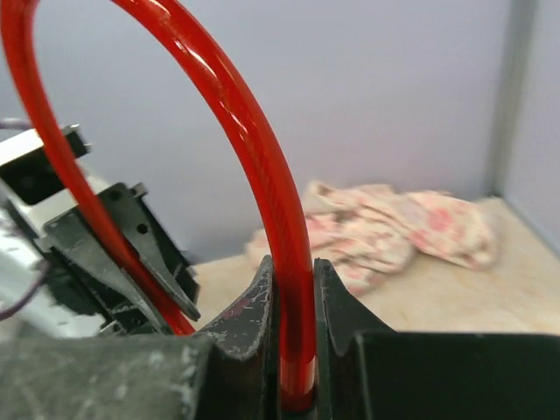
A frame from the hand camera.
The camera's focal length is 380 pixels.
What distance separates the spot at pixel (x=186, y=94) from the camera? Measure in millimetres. 681 millimetres.
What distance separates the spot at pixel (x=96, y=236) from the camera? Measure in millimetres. 264 millimetres.
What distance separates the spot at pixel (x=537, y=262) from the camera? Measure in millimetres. 647 millimetres.
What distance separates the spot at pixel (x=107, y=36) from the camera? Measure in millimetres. 621 millimetres.
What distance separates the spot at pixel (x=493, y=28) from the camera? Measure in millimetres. 649 millimetres.
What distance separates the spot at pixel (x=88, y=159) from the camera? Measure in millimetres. 739 millimetres.
